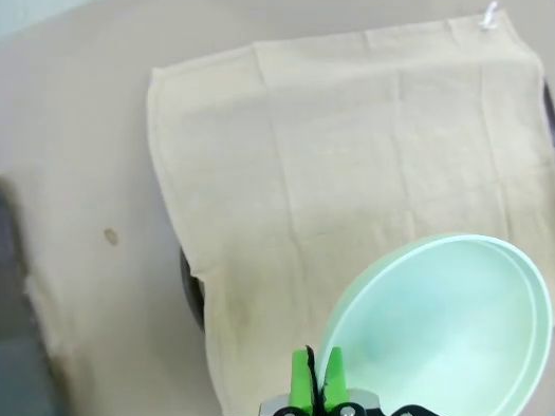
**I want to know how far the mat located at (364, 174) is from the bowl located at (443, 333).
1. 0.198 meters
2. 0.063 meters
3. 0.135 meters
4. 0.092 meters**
1

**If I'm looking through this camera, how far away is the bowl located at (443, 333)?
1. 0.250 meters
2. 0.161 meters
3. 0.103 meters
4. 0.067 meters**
2

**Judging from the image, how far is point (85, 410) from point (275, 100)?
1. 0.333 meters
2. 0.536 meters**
1

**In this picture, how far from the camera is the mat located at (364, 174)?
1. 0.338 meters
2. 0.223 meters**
1

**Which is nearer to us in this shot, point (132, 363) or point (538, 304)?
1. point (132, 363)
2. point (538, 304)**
2

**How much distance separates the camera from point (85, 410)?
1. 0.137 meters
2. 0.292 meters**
2

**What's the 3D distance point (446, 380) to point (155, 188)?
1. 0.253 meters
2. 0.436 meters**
1

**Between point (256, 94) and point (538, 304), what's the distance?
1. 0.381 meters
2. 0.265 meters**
2

